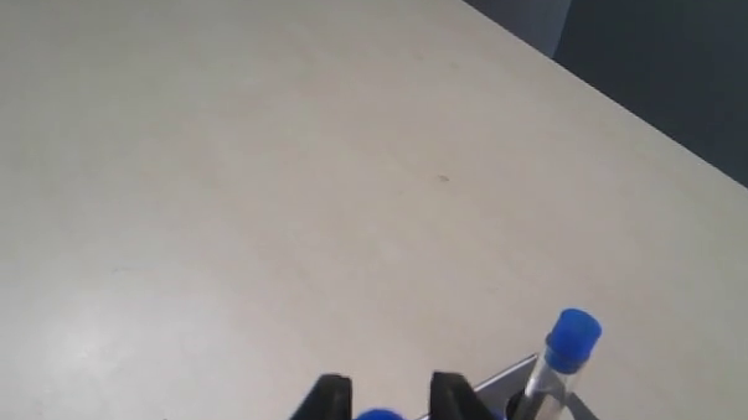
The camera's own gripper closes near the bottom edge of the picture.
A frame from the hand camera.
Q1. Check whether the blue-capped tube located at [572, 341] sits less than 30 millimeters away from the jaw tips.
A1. Nope.

